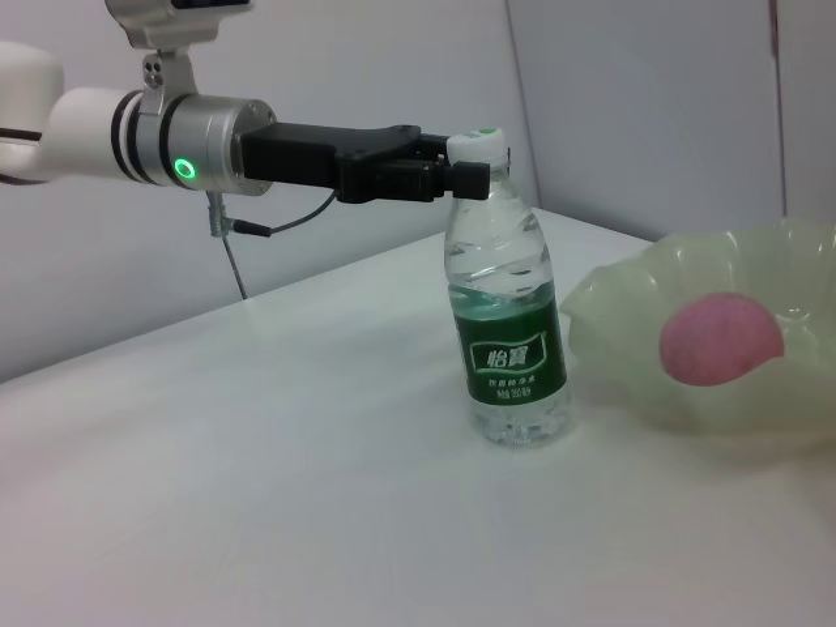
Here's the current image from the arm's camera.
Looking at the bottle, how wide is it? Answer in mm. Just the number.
58
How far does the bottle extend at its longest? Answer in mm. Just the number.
181
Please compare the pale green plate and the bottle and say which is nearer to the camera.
bottle
